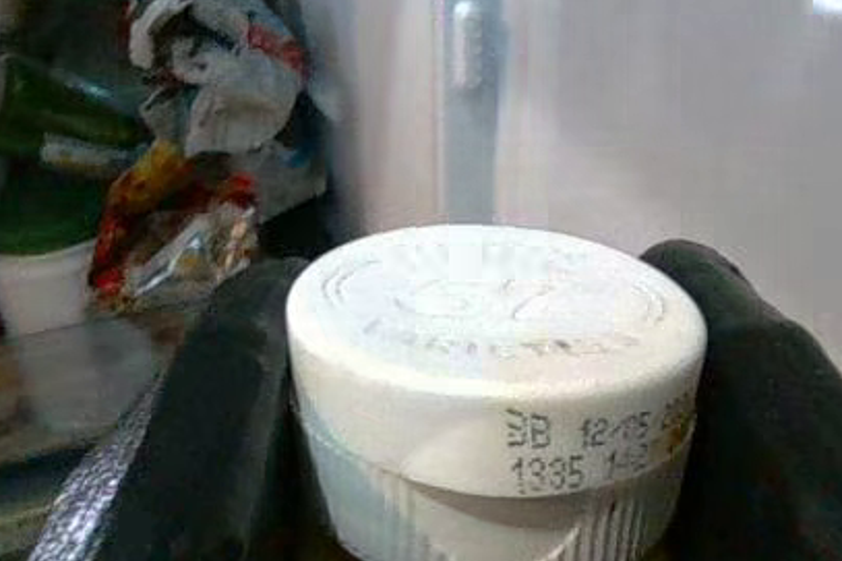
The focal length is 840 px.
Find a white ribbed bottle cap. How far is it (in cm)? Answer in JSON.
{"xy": [497, 398], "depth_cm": 5.8}
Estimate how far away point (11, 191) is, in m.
0.53
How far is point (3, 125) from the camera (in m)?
0.52
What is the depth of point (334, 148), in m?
0.56
